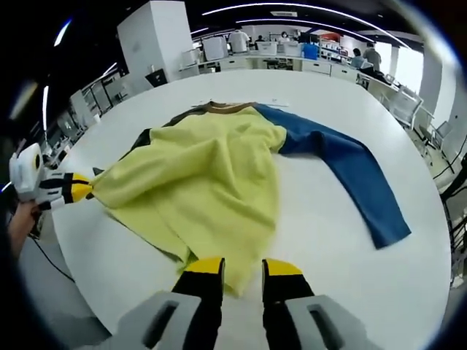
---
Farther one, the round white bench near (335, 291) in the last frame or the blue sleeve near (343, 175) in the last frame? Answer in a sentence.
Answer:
It's the blue sleeve.
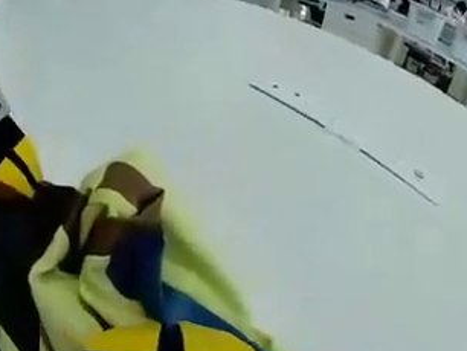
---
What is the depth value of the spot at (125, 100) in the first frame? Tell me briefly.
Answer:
1.021 m or so.
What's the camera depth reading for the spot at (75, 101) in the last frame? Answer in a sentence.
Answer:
It's 0.326 m away.
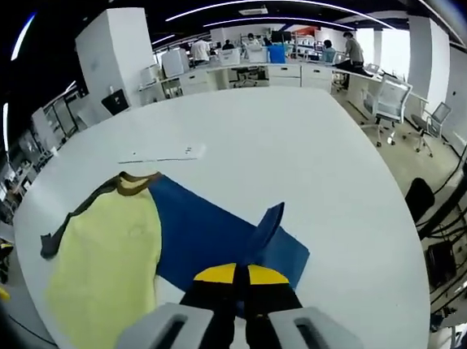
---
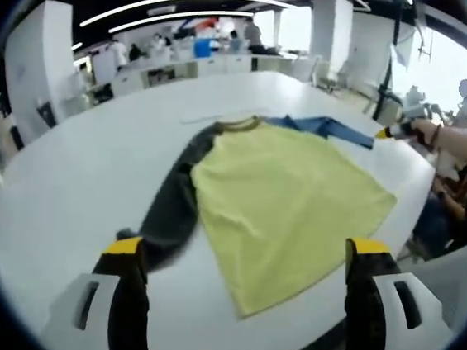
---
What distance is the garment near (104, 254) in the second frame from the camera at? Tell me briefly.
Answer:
Roughly 0.141 m.
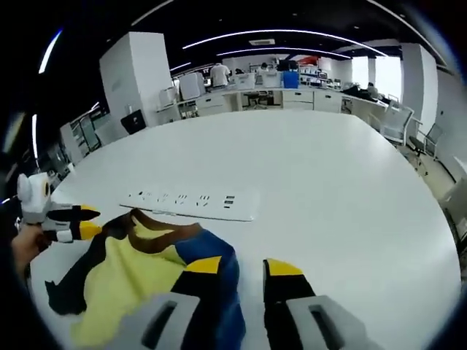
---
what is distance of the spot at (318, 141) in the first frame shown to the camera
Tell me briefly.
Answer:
0.206 m from the camera.
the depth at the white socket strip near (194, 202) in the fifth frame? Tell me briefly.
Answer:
Approximately 0.240 m.
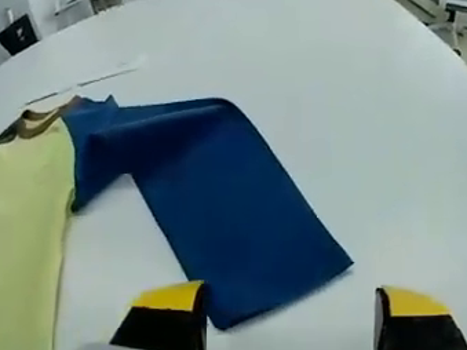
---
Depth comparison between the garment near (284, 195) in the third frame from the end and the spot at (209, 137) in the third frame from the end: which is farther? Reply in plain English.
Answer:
Probably the spot at (209, 137) in the third frame from the end.
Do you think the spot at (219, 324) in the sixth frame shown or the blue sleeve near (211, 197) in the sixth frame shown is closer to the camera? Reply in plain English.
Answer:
Should be the spot at (219, 324) in the sixth frame shown.
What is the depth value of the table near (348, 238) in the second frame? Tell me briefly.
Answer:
0.253 m.
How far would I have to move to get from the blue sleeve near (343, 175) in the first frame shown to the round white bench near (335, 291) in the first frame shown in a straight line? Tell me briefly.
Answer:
0.161 m
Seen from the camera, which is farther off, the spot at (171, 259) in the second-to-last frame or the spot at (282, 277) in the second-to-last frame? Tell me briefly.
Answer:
The spot at (171, 259) in the second-to-last frame, I'd say.
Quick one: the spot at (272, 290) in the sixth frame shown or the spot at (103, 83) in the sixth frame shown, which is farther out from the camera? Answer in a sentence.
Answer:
It's the spot at (103, 83) in the sixth frame shown.
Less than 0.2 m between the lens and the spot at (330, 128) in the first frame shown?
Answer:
nope
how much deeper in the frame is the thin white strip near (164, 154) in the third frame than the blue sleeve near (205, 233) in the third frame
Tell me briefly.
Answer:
Roughly 0.199 m.
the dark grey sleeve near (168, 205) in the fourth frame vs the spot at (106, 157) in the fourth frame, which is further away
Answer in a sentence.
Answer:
The spot at (106, 157) in the fourth frame is the farther one.
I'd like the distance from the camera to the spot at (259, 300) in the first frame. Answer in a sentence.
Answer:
It's 0.115 m away.
